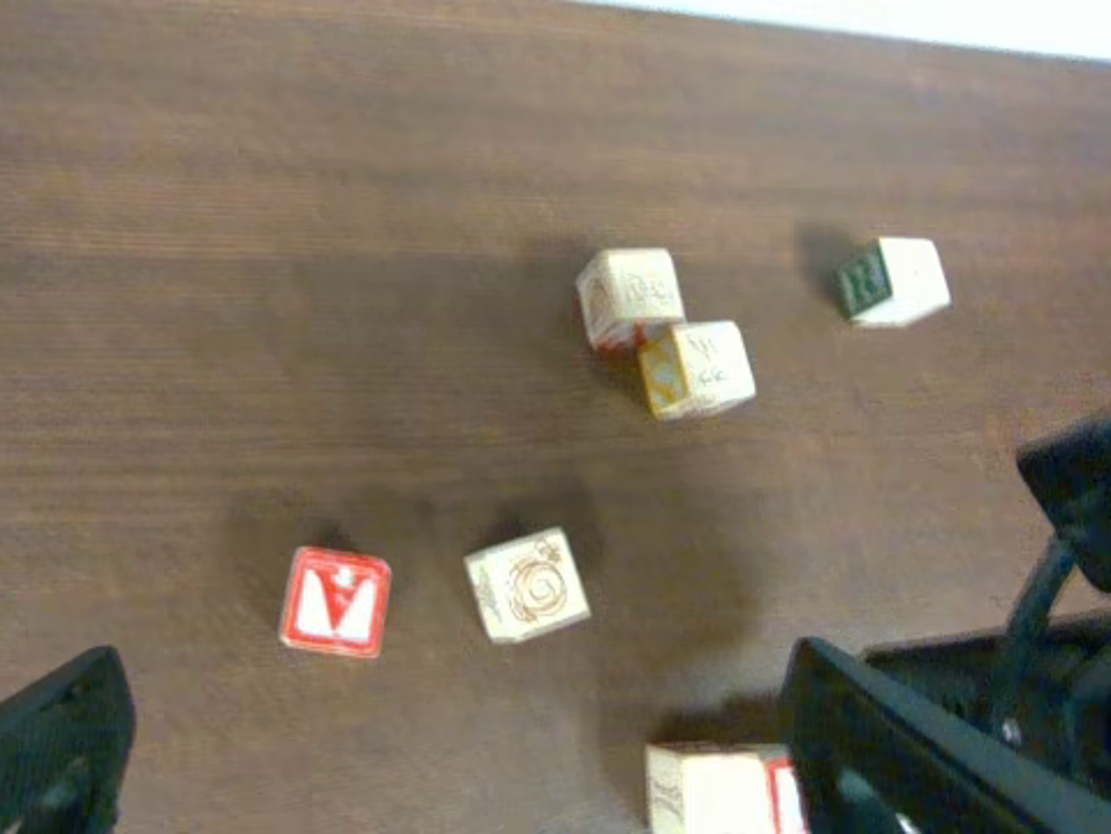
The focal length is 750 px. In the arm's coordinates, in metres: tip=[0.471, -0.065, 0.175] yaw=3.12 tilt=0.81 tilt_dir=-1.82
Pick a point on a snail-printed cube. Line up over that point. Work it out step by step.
Snail-printed cube: at (524, 578)
Going straight down, the gripper lands at: (340, 674)
Error right in the image ≈ 0.058 m
Error up in the image ≈ 0.032 m
Image right, in the arm's axes = (cos(yaw), sin(yaw)) = (cos(3.12), sin(3.12)) = (-1.000, 0.022)
Image up, in the arm's axes = (-sin(yaw), cos(yaw)) = (-0.022, -1.000)
Move = error right · image right + error up · image up = 0.058 · (-1.000, 0.022) + 0.032 · (-0.022, -1.000) = (-0.059, -0.031) m
New position = tip + move = (0.471, -0.065) + (-0.059, -0.031) = (0.412, -0.096) m
Length of the move = √((-0.059)² + (-0.031)²) = 0.067 m
Already lined up (within 0.02 m)? 0.067 ≥ 0.02, so no
